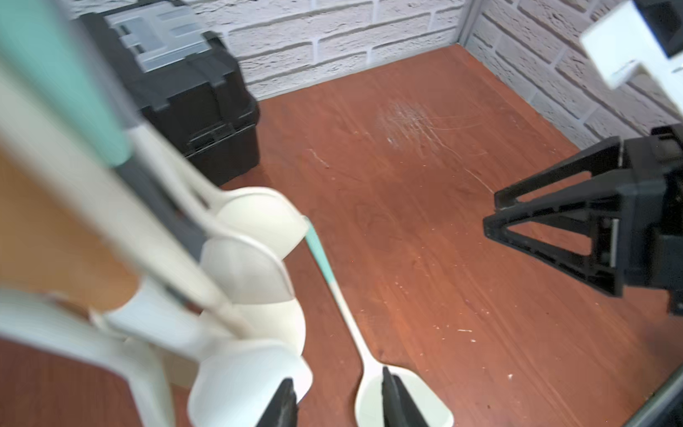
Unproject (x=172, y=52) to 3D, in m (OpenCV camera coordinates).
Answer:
(-0.201, -0.178, 0.344)

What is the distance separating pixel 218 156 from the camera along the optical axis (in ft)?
1.33

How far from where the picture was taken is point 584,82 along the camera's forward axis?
56.6cm

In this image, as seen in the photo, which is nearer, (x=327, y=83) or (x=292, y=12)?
(x=292, y=12)

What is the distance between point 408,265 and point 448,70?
1.617ft

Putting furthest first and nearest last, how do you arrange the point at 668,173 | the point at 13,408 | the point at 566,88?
the point at 566,88 → the point at 13,408 → the point at 668,173

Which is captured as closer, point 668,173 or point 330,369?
point 668,173

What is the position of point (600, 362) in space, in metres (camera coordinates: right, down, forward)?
(0.353, 0.190, 0.370)

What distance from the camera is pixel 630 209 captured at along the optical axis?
5.86 inches

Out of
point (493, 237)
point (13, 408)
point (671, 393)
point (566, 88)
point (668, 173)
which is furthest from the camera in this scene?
point (566, 88)

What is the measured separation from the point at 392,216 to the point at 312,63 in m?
0.38

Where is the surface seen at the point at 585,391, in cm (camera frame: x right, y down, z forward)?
(31.6, 21.6, 35.1)

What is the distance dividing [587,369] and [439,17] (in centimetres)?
72.1

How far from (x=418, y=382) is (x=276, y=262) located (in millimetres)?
240

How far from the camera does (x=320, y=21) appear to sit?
567 mm

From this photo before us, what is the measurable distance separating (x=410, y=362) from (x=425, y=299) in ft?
0.27

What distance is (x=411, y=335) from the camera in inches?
14.49

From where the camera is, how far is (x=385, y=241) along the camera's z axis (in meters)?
0.44

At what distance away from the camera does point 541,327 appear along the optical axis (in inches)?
15.23

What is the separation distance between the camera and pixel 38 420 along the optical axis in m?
0.30

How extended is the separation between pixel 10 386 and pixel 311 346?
348 mm

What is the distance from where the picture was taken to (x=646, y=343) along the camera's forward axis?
1.266ft

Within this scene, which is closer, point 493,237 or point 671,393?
point 493,237
